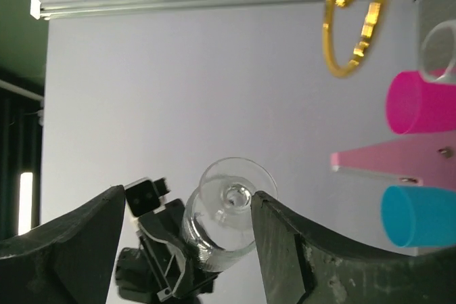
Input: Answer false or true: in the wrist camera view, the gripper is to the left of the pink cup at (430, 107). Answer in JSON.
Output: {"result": "true"}
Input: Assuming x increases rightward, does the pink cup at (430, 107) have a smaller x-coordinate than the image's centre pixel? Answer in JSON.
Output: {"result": "no"}
